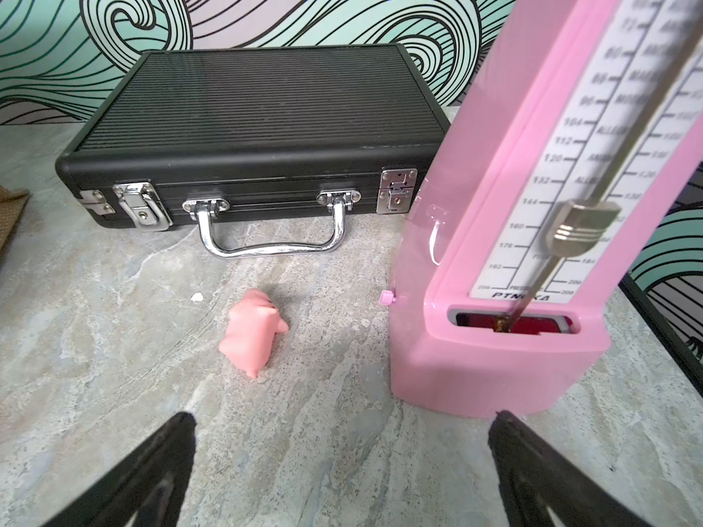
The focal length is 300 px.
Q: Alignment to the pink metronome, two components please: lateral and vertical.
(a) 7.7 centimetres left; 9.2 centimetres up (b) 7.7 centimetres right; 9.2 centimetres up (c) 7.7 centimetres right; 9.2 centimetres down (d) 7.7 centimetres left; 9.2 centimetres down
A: b
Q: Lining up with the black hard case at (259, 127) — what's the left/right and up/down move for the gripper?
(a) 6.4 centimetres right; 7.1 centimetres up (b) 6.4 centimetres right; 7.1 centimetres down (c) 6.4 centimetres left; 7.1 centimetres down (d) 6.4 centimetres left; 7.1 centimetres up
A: d
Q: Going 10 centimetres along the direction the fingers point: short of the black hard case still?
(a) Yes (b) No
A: a
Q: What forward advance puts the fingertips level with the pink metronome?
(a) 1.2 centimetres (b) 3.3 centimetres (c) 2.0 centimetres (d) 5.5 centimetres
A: b
